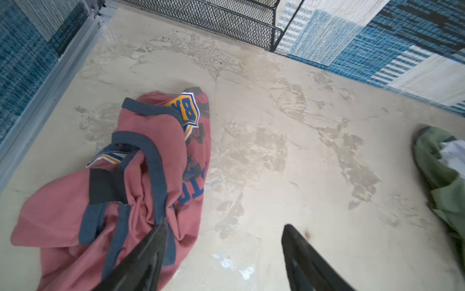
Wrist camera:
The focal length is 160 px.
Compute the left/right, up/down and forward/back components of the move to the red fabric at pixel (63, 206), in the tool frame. Left by 18.3 cm; down by 6.0 cm; forward by 7.7 cm.
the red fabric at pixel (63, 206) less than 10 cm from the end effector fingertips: No.
